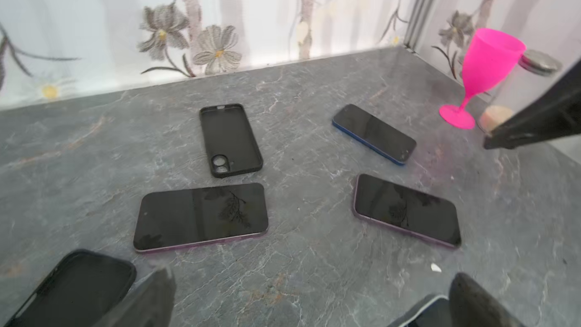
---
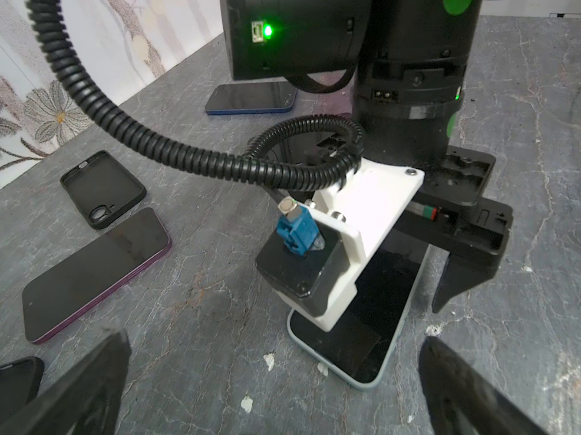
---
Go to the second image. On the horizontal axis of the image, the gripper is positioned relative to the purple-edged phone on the right.
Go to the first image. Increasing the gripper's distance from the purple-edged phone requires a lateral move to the left.
